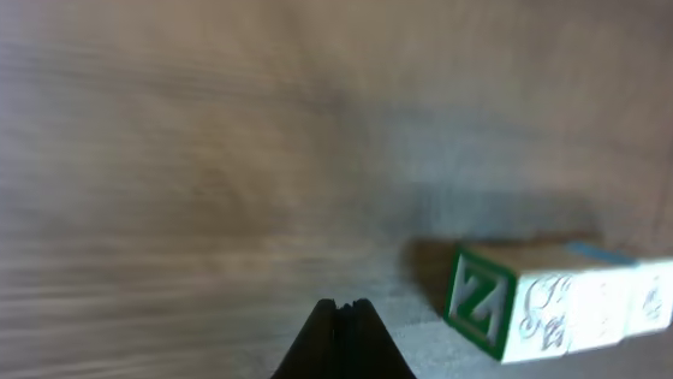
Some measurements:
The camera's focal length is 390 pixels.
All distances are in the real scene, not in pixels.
**Question:** How far is pixel <58, 337> located from pixel <466, 314>?
**Answer:** 11.6 centimeters

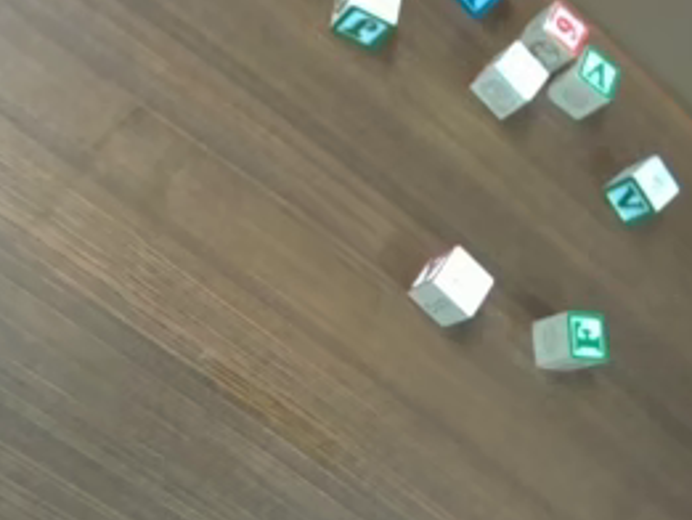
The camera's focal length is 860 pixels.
**Question:** How far is pixel <449, 359> located from pixel <584, 208>?
**Answer:** 16.3 centimeters

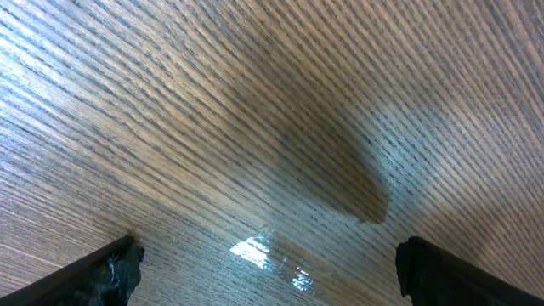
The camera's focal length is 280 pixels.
**Question:** How far is pixel <243, 279> located from pixel <125, 273>?
**Answer:** 4.4 centimeters

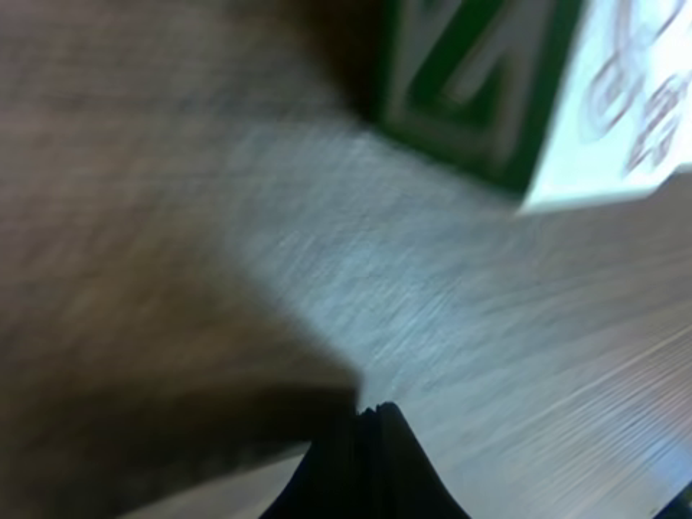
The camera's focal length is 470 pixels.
**Question:** How far is pixel <330, 250> located from pixel <254, 222>?
**Answer:** 1.4 centimeters

